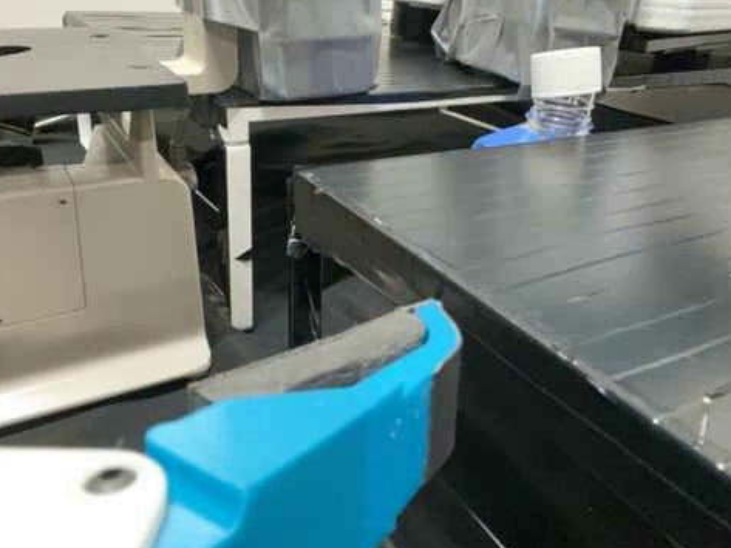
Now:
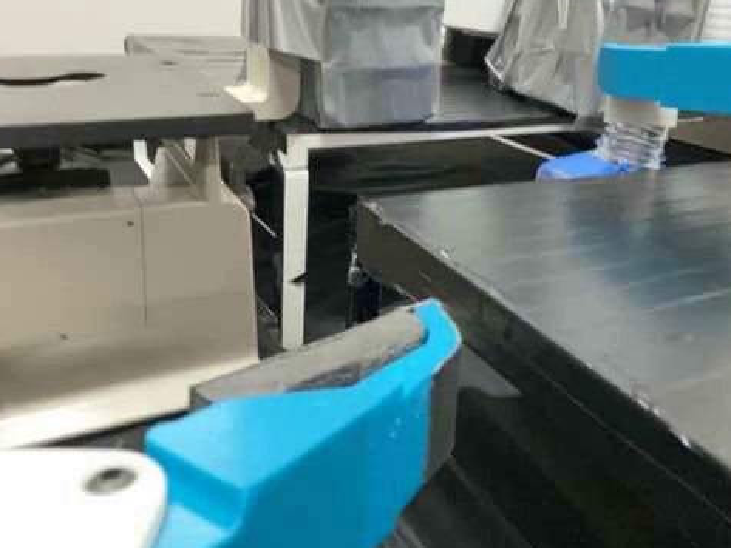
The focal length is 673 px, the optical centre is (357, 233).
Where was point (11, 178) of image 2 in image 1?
out of view
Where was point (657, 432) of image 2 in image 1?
[579, 384]
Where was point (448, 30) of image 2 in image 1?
[396, 2]
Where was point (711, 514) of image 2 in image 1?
[630, 461]
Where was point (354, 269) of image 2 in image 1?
[293, 240]
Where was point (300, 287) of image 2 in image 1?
[247, 264]
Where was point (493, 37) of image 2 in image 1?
[439, 9]
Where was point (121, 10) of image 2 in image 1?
out of view
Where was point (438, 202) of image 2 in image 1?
[374, 171]
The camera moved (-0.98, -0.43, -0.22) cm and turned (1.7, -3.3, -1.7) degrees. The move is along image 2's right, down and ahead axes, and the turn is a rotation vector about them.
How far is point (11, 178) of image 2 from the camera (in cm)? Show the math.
In image 1: out of view, so can't triangulate
Estimated depth ≈ 36.2 cm
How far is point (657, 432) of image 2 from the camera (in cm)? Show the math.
In image 1: (579, 384)
Lens distortion: small
With the camera's turn undone = (579, 384) rotated by (-1.7, 3.3, 1.7) degrees = (620, 416)
Disparity in x = 620 - 657 = -37 px
Pixels from centre = 620 - 357 = 263 px
Depth = (focal length × move right - pixels from centre × move ahead) / disparity = (673 × (-0.98) - 263 × (-0.22)) / (-37) = (-659.54 - (-57.86)) / (-37) = -601.68 / (-37) = 16.3 cm
